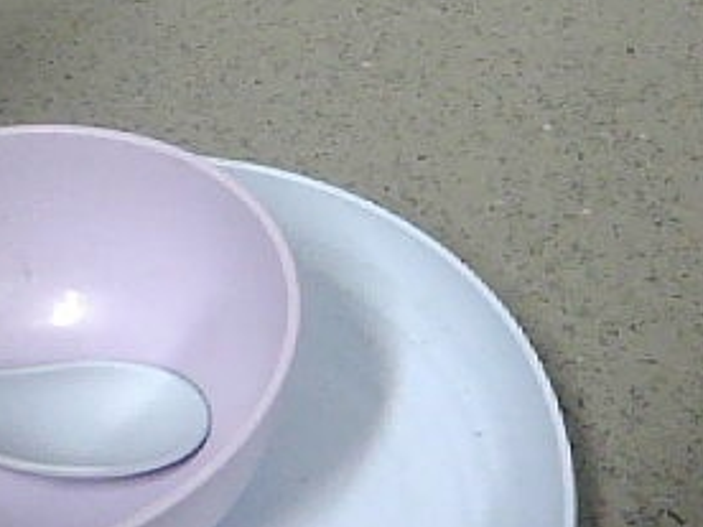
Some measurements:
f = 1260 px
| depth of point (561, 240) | 0.386 meters |
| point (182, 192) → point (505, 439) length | 0.102 meters |
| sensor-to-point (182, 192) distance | 0.322 meters |
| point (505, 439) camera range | 0.310 meters |
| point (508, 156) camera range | 0.414 meters |
